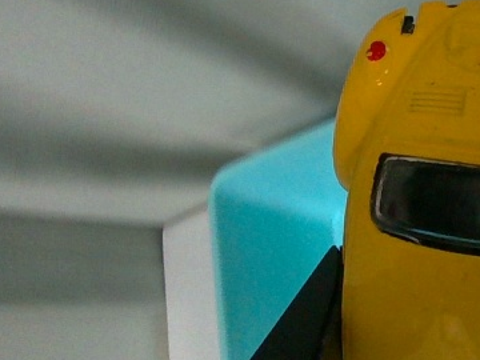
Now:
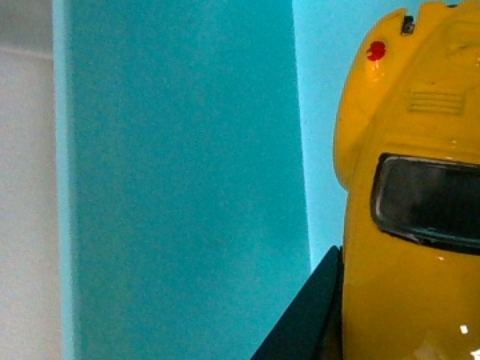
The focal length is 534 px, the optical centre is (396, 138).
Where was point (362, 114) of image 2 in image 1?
moved
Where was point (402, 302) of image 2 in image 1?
moved
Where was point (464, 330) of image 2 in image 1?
moved
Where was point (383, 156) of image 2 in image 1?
moved
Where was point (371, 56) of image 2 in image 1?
moved
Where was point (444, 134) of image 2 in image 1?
moved
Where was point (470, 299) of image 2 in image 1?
moved
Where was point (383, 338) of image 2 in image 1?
moved
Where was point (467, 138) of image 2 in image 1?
moved
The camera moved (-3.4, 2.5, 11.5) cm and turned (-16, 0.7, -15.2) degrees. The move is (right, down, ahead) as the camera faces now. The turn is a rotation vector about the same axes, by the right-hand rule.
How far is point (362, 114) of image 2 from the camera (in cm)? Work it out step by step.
Same point in image 1: it moved, so can't triangulate
Depth ≈ 8.3 cm
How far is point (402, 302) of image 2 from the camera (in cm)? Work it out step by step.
Same point in image 1: it moved, so can't triangulate
Depth ≈ 7.6 cm
